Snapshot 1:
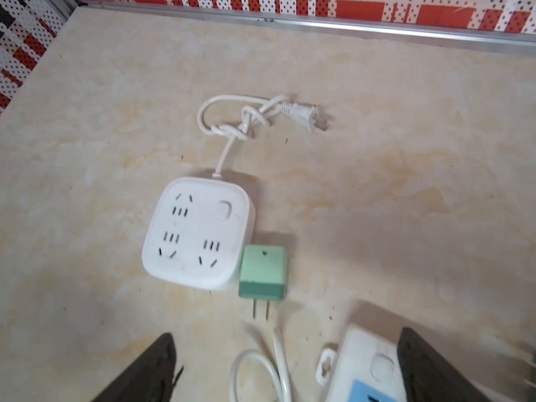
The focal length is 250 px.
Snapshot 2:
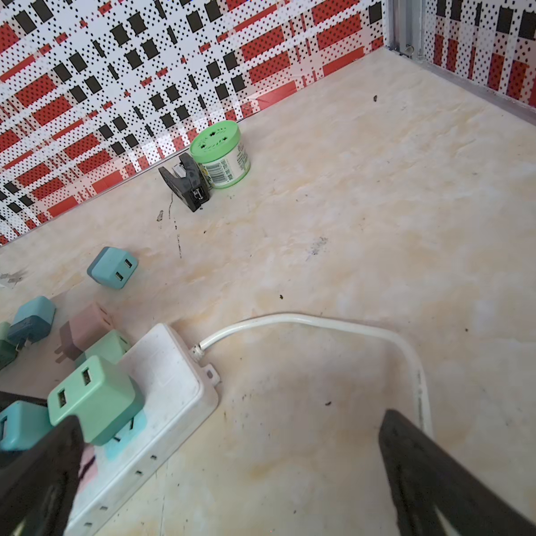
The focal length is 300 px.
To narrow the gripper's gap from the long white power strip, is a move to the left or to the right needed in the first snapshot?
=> right
